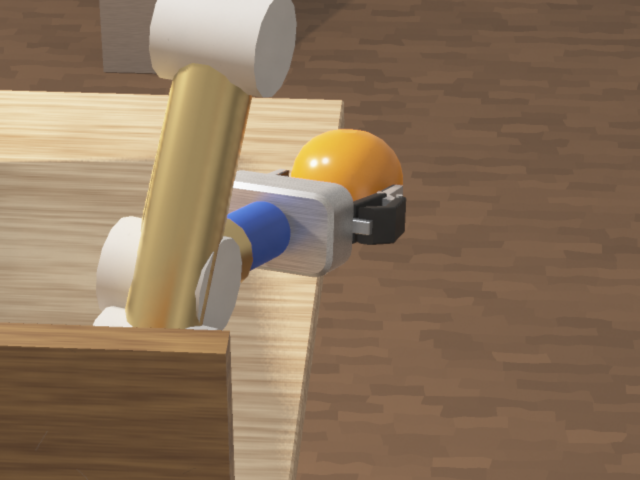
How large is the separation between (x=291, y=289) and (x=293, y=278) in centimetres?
1.7

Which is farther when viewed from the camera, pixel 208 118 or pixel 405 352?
pixel 405 352

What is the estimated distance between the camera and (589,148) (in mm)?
3979

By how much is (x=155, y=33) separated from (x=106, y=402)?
375mm

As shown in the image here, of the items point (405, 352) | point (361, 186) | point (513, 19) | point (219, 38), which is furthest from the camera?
point (513, 19)

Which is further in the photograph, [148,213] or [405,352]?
[405,352]

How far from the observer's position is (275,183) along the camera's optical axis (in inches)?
65.71

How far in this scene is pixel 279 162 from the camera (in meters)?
2.128

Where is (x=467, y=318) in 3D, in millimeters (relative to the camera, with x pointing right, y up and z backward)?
(216, -115, -3550)

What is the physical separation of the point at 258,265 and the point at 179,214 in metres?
0.145

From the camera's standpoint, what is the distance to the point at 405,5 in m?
4.438

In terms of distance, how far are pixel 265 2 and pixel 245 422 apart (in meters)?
0.422

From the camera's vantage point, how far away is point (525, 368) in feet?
11.283

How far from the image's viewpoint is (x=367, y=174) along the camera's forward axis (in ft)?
5.736

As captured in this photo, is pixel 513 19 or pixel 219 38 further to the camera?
pixel 513 19

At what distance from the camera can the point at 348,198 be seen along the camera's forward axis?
1668 mm

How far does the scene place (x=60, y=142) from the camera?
7.091 feet

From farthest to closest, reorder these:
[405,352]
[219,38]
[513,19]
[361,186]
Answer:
1. [513,19]
2. [405,352]
3. [361,186]
4. [219,38]

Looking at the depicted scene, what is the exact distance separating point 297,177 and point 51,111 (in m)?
0.504

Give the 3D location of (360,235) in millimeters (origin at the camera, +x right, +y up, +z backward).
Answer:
(28, 3, -1687)

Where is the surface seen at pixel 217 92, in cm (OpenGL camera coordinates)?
(-6.3, 9.1, -149.1)

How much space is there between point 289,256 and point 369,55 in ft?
8.633

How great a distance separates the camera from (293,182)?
167.4 centimetres
